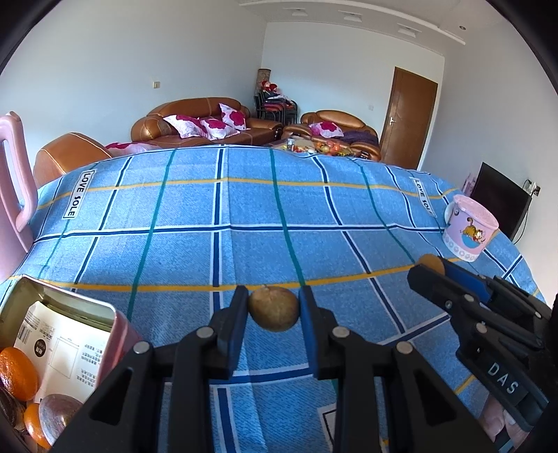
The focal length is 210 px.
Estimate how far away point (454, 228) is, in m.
0.257
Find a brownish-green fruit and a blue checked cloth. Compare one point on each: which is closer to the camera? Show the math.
Brownish-green fruit: at (274, 307), depth ≈ 10.7 cm
Blue checked cloth: at (169, 228), depth ≈ 21.8 cm
Compare the depths: 10.7 < 21.8
Closer to the camera: brownish-green fruit
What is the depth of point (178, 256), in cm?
19.6
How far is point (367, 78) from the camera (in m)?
2.763
